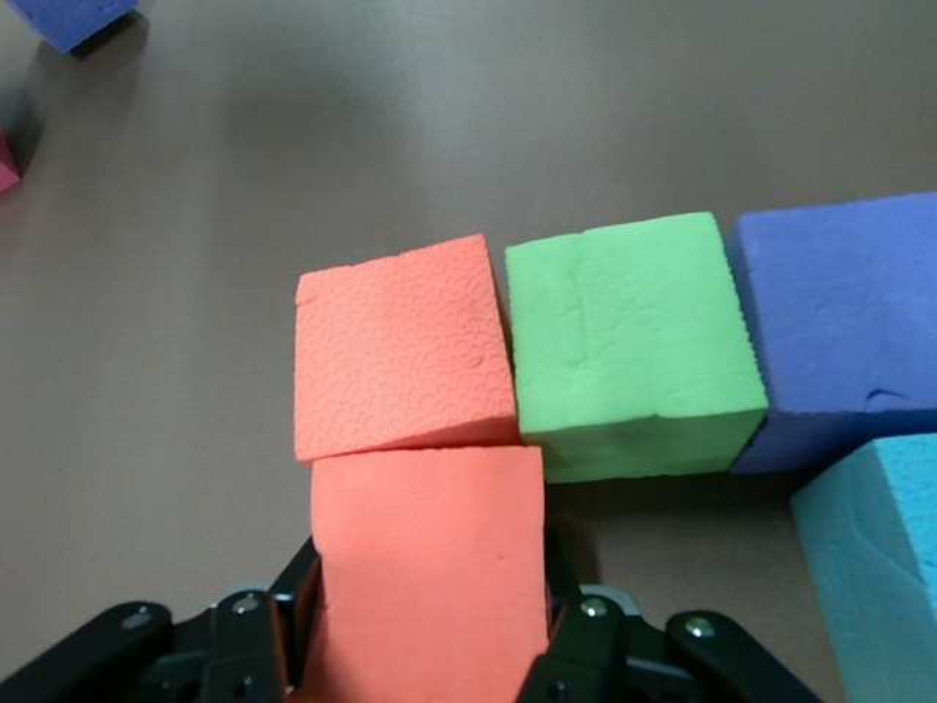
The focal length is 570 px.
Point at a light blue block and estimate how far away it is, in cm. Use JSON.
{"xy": [867, 513], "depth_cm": 13.2}
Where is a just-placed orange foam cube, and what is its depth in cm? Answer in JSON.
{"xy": [401, 350], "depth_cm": 15.6}
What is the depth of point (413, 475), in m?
0.14
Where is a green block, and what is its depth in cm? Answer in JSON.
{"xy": [639, 381], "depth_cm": 14.3}
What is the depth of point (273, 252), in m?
0.26
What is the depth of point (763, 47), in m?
0.26
